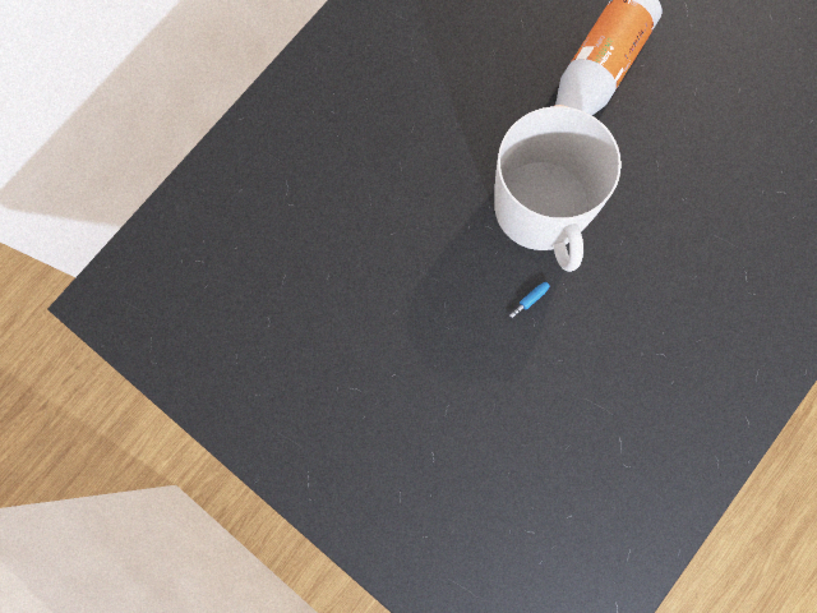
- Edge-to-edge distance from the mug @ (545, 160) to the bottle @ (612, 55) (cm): 1.6
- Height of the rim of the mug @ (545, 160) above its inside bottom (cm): 8.8
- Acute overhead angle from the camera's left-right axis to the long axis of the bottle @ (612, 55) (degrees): 58
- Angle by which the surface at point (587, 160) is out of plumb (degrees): 3
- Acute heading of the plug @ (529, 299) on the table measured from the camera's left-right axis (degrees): 41
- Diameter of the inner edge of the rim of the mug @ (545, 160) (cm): 8.7
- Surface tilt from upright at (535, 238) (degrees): 3
